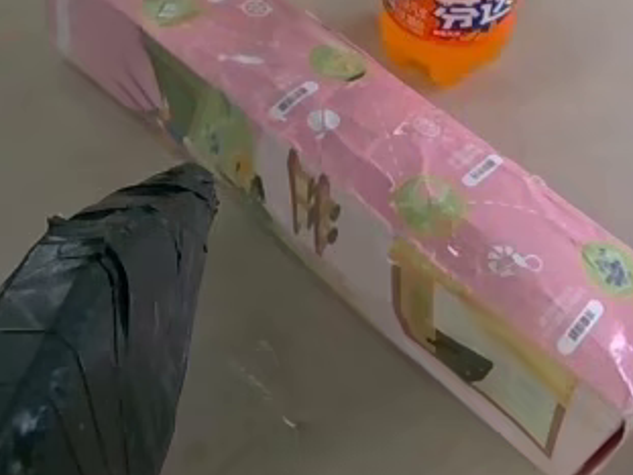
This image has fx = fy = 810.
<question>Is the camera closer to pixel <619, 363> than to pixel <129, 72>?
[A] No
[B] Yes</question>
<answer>B</answer>
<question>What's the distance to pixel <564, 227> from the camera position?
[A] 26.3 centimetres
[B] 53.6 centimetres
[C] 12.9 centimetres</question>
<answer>A</answer>
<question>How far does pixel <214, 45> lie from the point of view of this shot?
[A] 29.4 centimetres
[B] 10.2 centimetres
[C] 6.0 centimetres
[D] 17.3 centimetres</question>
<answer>A</answer>
